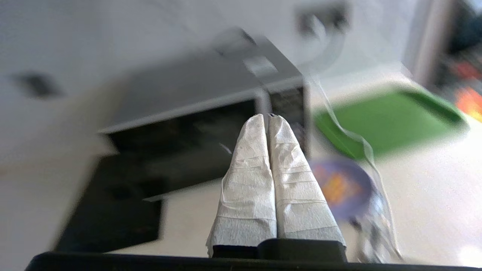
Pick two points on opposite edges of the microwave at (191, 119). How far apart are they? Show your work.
Real span ≈ 45.5 cm
Edge pixels: (112, 143), (304, 87)
Apparent span = √((304 − 112)² + (143 − 87)²) = 200 px
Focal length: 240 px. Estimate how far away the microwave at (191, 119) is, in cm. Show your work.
Depth = focal length × real span / apparent span = 240 × 45.5 / 200 = 54.6 cm
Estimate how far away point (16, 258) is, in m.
0.656
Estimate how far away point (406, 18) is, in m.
0.890
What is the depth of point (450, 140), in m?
0.669
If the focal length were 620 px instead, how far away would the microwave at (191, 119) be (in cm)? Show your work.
Depth = focal length × real span / apparent span = 620 × 45.5 / 200 = 141.1 cm
